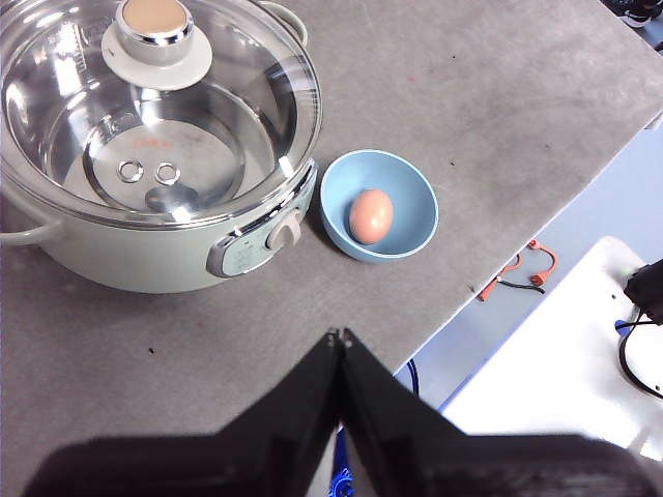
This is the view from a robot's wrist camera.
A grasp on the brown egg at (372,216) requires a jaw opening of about 4.3 centimetres.
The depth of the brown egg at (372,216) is 45.7 centimetres.
